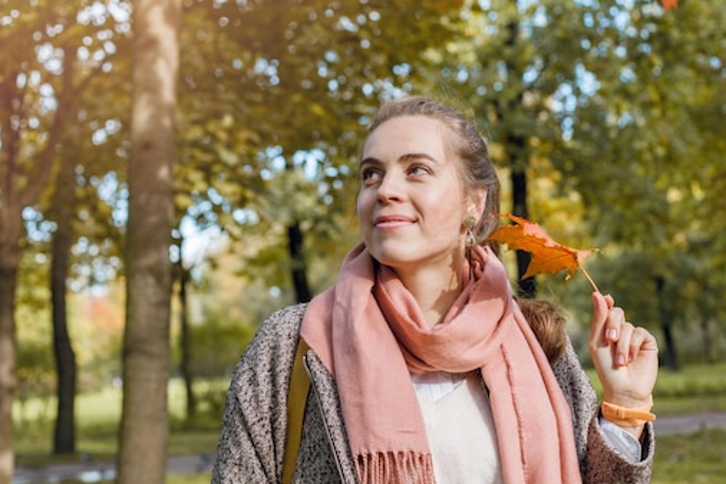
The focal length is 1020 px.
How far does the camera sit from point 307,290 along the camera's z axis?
18.8 meters

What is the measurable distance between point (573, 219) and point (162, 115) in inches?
911

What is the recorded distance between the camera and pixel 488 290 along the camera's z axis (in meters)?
2.37

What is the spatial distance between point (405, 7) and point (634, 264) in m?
36.0

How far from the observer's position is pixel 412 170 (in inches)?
91.6

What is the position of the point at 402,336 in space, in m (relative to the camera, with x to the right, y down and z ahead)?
(0.09, 0.21, 2.27)

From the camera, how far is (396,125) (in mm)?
2390

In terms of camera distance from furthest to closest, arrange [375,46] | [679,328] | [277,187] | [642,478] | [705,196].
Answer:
1. [679,328]
2. [705,196]
3. [277,187]
4. [375,46]
5. [642,478]

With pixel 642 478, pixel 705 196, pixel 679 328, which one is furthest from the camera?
pixel 679 328

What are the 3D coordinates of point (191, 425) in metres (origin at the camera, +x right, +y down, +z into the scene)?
(-3.95, 4.23, 23.53)

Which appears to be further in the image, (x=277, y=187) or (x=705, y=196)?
(x=705, y=196)

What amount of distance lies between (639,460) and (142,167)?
4047 mm

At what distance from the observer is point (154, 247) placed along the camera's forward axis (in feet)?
18.4

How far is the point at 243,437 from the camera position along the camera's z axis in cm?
223

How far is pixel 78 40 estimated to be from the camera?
8601 mm

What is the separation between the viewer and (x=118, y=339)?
44.9m

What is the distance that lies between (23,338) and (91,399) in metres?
25.7

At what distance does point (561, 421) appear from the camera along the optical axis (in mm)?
2286

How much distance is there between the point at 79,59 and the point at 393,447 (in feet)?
28.8

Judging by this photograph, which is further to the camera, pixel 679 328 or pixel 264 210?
pixel 679 328

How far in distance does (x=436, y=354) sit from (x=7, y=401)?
28.4 feet

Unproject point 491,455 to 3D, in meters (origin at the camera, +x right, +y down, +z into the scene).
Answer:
(0.28, 0.47, 2.22)

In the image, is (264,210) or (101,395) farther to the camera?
(101,395)
